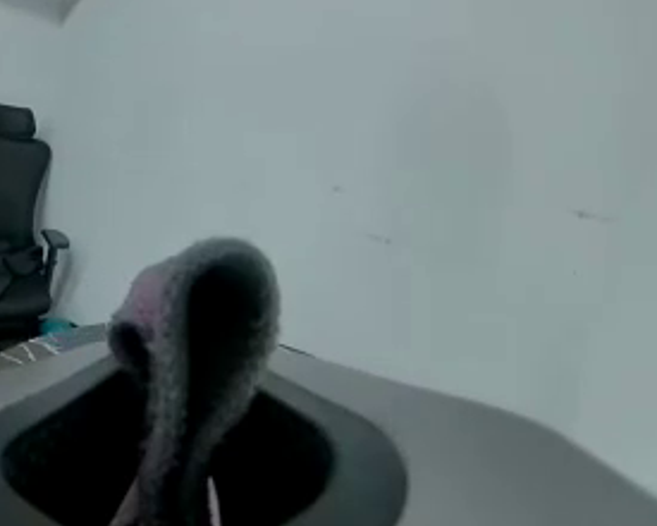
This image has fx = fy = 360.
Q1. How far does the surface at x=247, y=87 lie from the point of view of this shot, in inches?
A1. Its depth is about 34.0 inches.

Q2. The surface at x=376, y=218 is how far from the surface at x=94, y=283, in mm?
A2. It's about 1048 millimeters.

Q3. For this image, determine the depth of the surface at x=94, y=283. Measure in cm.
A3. Approximately 118.3 centimeters.

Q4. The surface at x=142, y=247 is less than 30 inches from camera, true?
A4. no

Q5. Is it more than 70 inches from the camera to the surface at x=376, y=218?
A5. no

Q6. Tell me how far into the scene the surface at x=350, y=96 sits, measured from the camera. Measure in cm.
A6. 77.7 centimeters from the camera.

